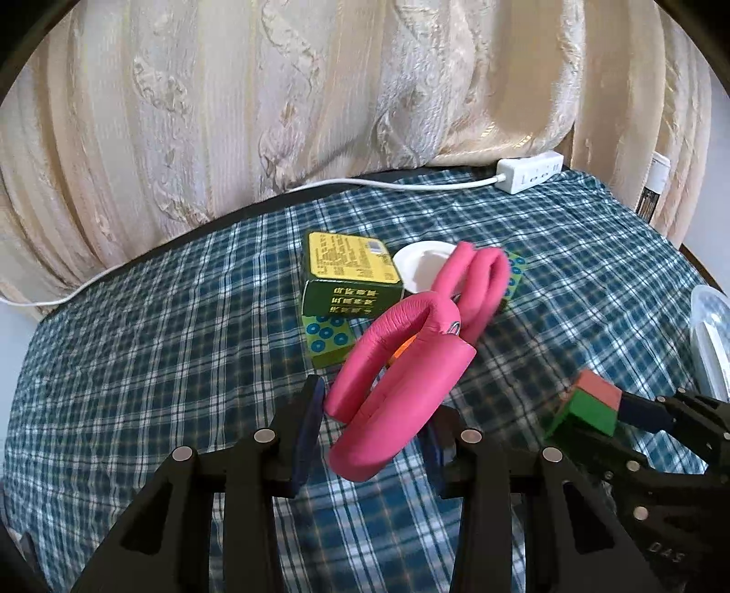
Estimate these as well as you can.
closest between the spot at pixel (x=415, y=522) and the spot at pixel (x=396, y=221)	the spot at pixel (x=415, y=522)
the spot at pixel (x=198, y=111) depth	0.237 m
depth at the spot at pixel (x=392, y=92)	0.245 m
